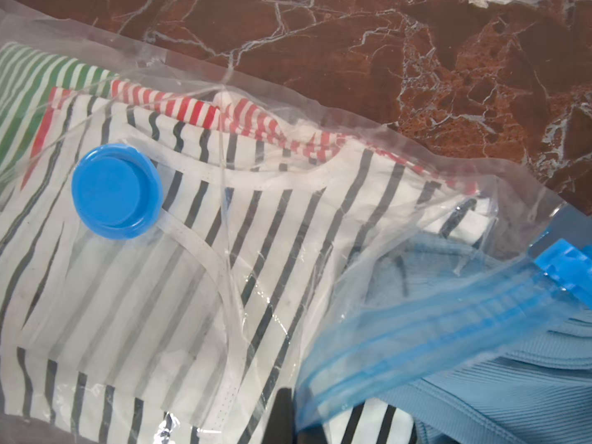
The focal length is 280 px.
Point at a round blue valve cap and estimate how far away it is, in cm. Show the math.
Pixel: (116, 184)
Edges: (107, 144), (126, 239)
Apparent size = √((126 − 107)² + (239 − 144)²) = 97 px
Real size ≈ 6.1 cm
Distance from the camera = focal length × real size ÷ apparent size = 280 × 6.1 ÷ 97 = 17.6 cm
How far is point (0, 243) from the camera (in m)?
0.192
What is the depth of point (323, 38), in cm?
24.3
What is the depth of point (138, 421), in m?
0.180
